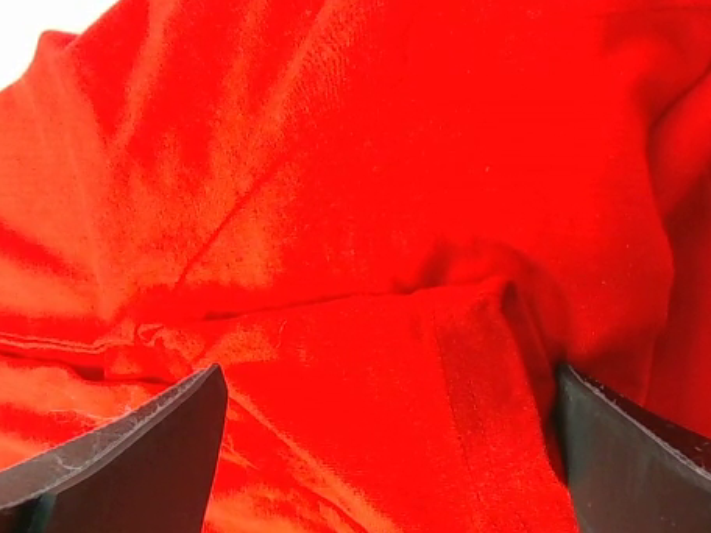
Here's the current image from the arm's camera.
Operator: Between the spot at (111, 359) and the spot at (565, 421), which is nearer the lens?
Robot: the spot at (565, 421)
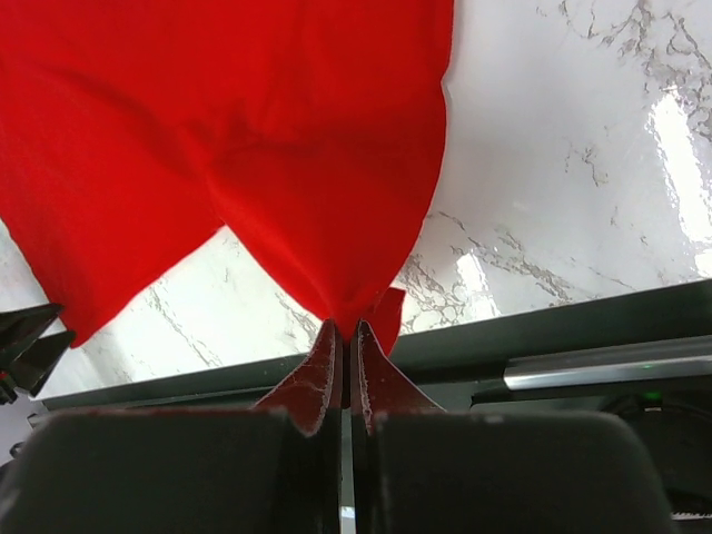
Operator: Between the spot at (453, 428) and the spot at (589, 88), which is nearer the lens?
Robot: the spot at (453, 428)
